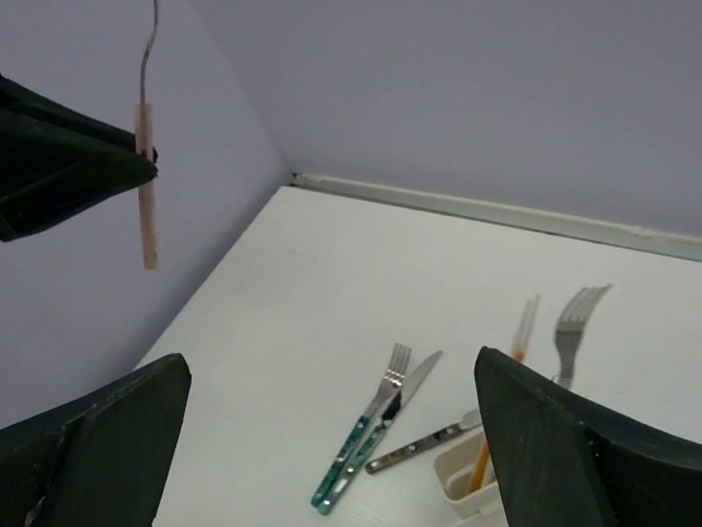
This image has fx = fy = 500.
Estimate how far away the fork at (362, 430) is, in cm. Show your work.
True size ≈ 18.6 cm
Edge pixels: (335, 481), (408, 347)
Apparent size = √((408 - 335)² + (481 - 347)²) = 153 px
Distance = focal length × true size / apparent size = 500 × 18.6 / 153 = 60.8 cm
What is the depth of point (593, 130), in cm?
56.6
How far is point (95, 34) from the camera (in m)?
0.66
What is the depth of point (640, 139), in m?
0.54
